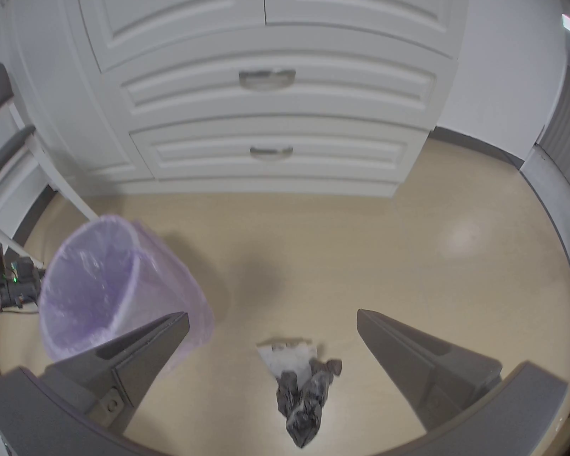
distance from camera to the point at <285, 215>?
About 53.4 cm from the camera.
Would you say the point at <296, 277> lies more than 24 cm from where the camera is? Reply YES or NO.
YES
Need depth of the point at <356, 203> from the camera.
It's about 56.3 cm away.
